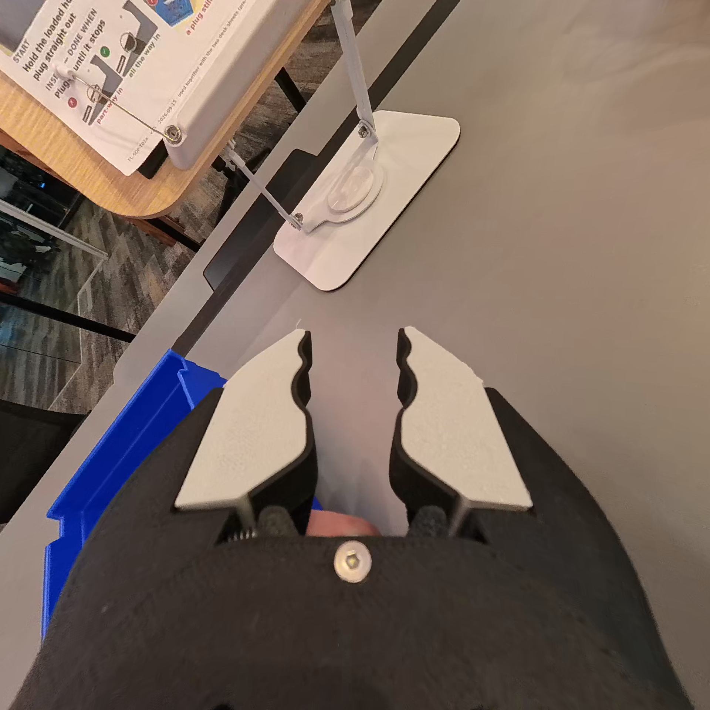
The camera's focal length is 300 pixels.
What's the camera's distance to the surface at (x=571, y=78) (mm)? The surface at (x=571, y=78) sits about 262 millimetres away.
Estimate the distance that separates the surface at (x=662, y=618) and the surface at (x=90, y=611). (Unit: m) Somewhere around 0.230 metres.
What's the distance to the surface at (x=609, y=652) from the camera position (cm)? It's about 4.1 centimetres away.
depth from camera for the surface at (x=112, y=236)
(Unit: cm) It's about 347.8 centimetres away.
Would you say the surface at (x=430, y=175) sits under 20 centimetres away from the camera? no
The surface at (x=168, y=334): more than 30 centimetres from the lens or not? yes
